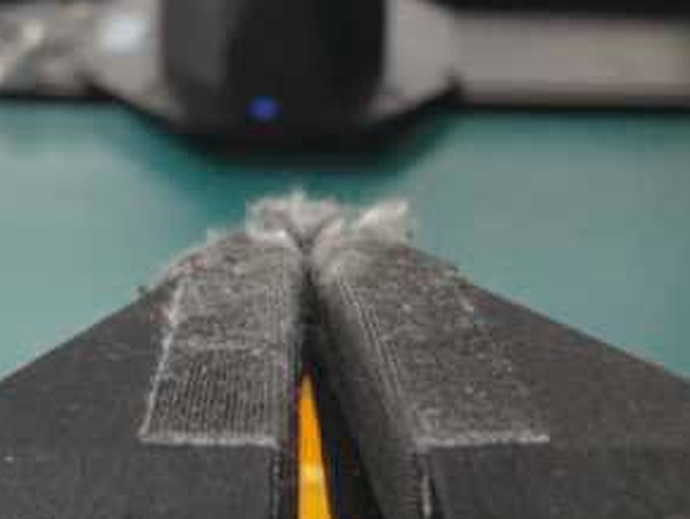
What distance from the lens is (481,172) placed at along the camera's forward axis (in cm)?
78.8

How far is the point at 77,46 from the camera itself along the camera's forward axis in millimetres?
870

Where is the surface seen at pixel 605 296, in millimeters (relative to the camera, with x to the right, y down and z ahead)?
(115, 16, 699)

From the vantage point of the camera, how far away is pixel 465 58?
89.4 centimetres

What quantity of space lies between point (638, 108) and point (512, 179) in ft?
0.385

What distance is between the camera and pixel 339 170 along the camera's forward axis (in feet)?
2.561

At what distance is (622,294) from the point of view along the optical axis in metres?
0.701

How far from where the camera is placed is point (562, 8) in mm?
965

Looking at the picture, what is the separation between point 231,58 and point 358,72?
0.228ft

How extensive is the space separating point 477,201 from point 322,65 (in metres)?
0.112

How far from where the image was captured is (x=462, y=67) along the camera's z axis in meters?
0.884

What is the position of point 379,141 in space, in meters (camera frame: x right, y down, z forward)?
(0.018, -0.061, 0.809)

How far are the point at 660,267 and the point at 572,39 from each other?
0.805 feet

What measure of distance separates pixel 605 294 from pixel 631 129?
0.166 meters

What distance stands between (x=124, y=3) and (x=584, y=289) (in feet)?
1.160

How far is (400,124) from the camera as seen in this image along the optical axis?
2.708 feet

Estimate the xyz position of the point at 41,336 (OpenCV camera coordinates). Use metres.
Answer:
(-0.126, 0.032, 0.641)

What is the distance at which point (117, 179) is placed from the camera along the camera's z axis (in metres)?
0.756
